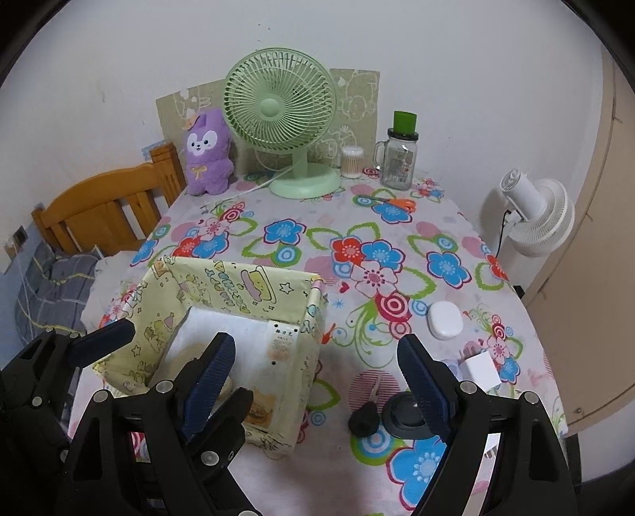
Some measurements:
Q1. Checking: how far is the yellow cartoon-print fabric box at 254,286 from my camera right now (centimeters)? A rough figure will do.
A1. 24 cm.

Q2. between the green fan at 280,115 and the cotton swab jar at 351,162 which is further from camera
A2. The cotton swab jar.

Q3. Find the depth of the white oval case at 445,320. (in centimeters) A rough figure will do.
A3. 27 cm.

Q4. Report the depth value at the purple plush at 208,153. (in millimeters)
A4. 493 mm.

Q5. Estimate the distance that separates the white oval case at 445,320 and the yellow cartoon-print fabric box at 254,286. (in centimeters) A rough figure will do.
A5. 23 cm.

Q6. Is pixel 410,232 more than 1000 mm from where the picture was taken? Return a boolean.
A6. False

